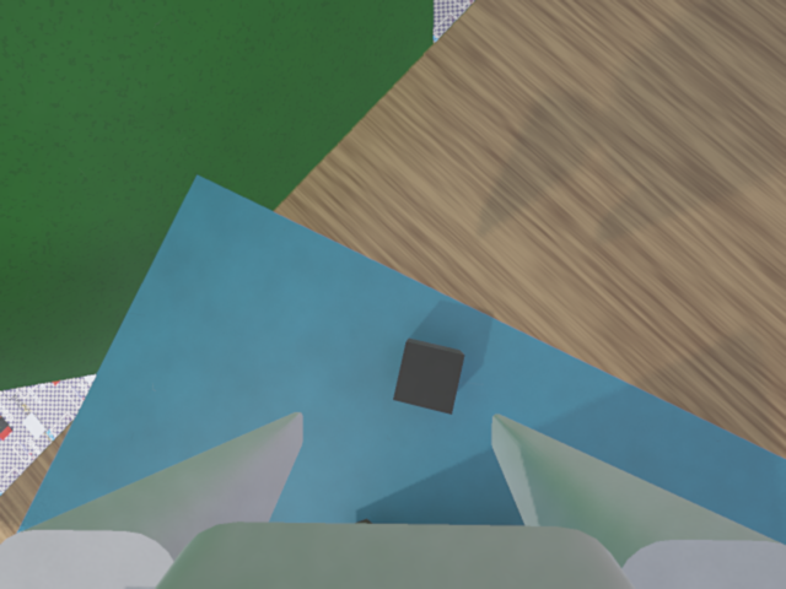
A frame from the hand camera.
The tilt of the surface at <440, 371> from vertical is 90 deg.
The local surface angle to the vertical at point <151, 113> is 0 deg.
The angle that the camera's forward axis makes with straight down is 6 deg.
